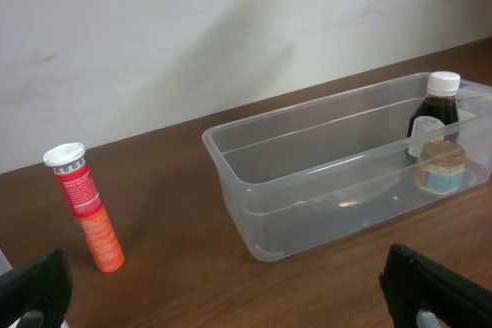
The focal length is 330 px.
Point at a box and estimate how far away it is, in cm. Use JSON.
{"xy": [316, 171], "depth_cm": 27.3}
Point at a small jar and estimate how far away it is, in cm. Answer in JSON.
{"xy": [441, 159], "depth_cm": 32.8}
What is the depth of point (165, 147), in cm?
57.4
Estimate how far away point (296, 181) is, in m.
0.269
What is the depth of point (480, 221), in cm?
32.2
